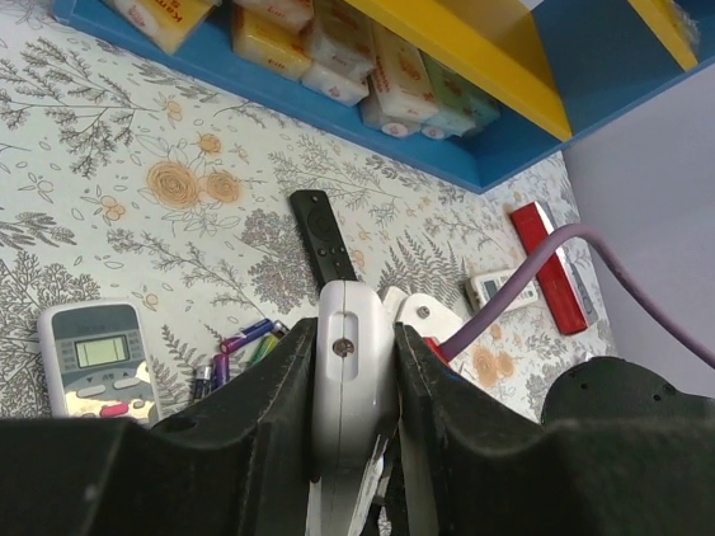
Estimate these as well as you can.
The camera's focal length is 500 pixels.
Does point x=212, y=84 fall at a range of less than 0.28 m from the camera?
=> No
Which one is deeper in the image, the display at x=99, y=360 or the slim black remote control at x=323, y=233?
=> The slim black remote control
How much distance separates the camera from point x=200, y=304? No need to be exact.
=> 0.35 m
